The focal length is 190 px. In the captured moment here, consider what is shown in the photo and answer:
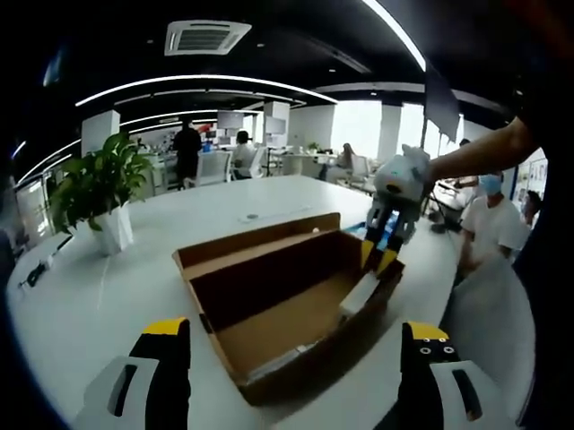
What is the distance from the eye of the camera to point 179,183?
233.6cm

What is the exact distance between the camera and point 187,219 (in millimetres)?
580

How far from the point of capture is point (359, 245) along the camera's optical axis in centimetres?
34.6

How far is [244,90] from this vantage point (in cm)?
388.3

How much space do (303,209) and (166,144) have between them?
642.0 cm

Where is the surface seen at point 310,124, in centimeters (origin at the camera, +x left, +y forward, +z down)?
(-43.2, 521.4, -346.8)

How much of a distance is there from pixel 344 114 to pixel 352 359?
5.580 m

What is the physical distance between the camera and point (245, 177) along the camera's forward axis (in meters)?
2.567

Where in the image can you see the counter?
(81, 296)

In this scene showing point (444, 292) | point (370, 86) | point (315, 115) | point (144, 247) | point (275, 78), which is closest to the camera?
point (444, 292)

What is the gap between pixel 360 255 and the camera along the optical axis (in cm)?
34.8

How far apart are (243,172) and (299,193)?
6.215ft

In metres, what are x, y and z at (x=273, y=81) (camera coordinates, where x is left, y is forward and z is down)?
(0.557, 3.449, -3.756)

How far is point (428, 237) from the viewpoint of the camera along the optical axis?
1.941ft

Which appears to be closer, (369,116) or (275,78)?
(275,78)

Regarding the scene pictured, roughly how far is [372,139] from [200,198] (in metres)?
4.627

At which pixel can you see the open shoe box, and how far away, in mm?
[287, 305], 307 mm

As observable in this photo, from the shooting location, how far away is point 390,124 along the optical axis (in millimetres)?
3576

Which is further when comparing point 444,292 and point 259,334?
point 444,292
